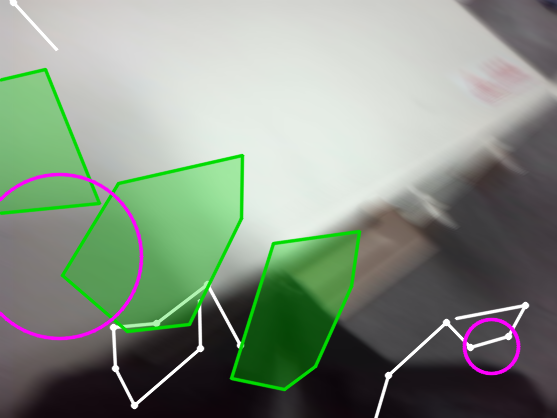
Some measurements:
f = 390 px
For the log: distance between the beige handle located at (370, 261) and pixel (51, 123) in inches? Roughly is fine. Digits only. 5
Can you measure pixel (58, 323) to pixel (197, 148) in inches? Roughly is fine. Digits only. 3
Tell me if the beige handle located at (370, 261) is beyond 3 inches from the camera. yep
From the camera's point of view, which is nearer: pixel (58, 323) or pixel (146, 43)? pixel (58, 323)
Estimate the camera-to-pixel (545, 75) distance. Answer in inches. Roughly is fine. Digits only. 24
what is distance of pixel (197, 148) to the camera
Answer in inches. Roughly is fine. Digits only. 6
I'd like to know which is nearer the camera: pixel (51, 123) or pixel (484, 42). pixel (51, 123)
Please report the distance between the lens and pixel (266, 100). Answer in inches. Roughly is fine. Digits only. 7
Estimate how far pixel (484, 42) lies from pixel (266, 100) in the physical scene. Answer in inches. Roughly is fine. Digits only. 6
